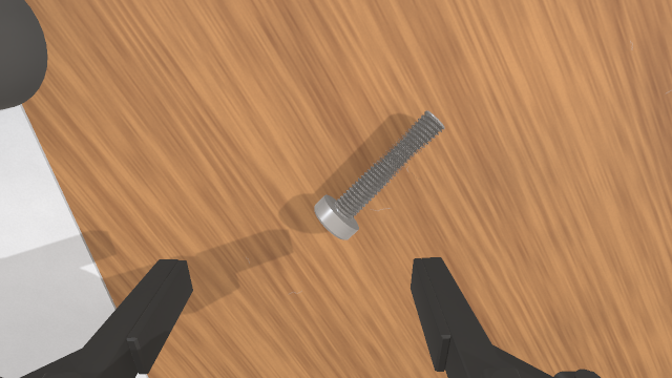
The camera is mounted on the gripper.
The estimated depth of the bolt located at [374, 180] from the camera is 12.9 cm.
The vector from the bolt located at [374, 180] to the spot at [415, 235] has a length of 3.7 cm.
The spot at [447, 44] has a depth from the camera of 12.8 cm.
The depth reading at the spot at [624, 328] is 16.3 cm.
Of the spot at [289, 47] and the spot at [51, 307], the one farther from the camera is the spot at [51, 307].
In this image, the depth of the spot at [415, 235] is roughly 14.9 cm.
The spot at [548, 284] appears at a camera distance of 15.6 cm.
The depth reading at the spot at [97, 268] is 15.3 cm.
